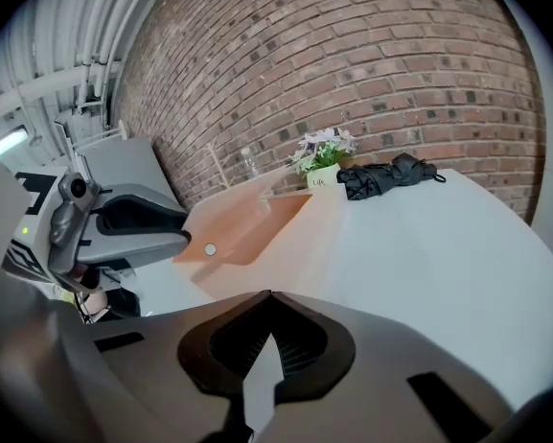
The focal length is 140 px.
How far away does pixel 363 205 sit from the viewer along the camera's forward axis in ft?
0.989

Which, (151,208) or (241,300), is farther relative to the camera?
(151,208)

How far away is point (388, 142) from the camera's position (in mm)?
377

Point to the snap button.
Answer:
(212, 249)

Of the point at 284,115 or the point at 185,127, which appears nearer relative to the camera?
the point at 284,115

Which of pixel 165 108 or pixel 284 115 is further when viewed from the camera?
pixel 165 108

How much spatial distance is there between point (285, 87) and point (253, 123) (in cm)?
19.2

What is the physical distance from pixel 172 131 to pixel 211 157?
41.5cm

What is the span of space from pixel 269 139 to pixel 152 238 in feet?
1.905

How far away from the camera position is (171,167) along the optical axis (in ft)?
3.057

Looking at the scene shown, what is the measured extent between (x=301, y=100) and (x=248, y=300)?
59.6cm

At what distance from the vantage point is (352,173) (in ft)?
1.057

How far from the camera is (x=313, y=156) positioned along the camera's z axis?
0.411 meters

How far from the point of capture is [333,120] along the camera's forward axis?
41.9 cm

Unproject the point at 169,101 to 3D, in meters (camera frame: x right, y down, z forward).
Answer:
(-0.673, -0.768, 0.613)

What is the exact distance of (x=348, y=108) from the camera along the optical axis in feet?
1.238

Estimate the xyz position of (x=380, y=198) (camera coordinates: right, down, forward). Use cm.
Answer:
(24.5, -5.3, 30.0)

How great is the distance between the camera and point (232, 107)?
0.525 metres
